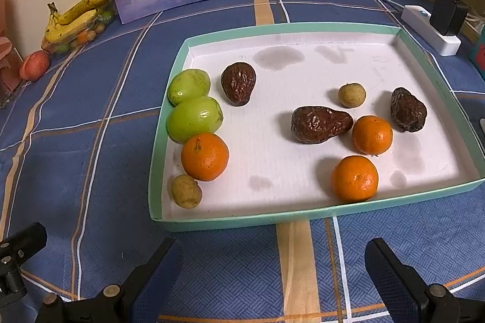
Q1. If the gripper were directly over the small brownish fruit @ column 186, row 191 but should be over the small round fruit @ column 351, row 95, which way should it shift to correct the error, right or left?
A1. right

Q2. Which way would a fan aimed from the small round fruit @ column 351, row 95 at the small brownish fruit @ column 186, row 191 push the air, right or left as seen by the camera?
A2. left

